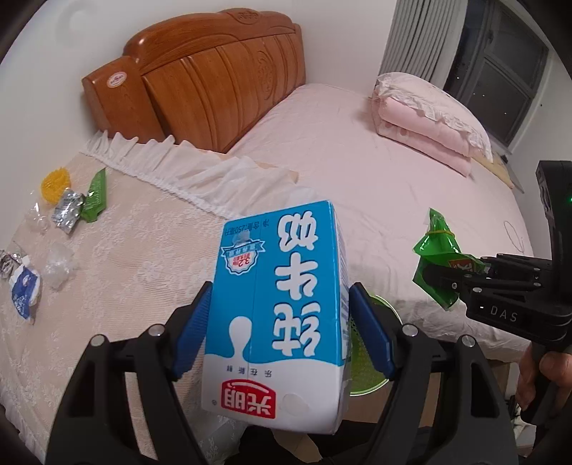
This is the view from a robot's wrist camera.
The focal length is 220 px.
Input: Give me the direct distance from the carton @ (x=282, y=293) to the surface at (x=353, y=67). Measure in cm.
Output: Looks like 174 centimetres.
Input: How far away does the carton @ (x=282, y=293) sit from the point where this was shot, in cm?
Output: Its depth is about 9 centimetres.
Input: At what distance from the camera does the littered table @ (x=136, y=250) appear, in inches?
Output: 9 inches.
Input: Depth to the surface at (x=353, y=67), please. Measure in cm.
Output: Maybe 121 centimetres.
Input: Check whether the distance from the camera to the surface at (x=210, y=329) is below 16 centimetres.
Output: yes
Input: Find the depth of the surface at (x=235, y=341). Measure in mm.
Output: Looks like 87 millimetres.
